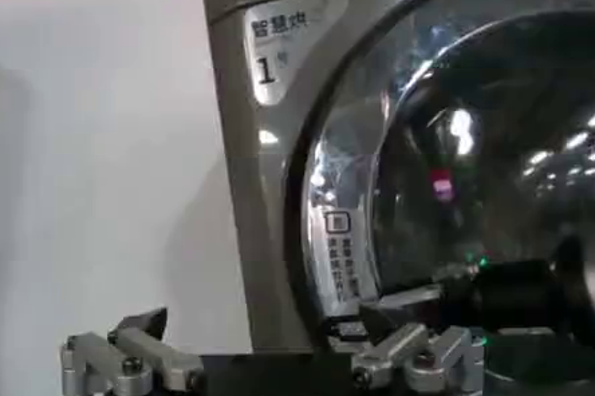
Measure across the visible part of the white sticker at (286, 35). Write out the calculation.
Actual span ≈ 9.1 cm
Opposite edges: (248, 9), (309, 52)
Span in the image = √((309 − 248)² + (52 − 9)²) = 75 px
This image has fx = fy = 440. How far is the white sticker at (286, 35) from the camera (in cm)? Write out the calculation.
Depth = focal length × actual span / span in the image = 440 × 9.1 / 75 = 53.4 cm
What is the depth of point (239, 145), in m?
0.525
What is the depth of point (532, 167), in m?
0.501
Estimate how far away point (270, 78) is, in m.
0.513
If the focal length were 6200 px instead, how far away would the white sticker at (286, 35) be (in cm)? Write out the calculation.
Depth = focal length × actual span / span in the image = 6200 × 9.1 / 75 = 752.3 cm
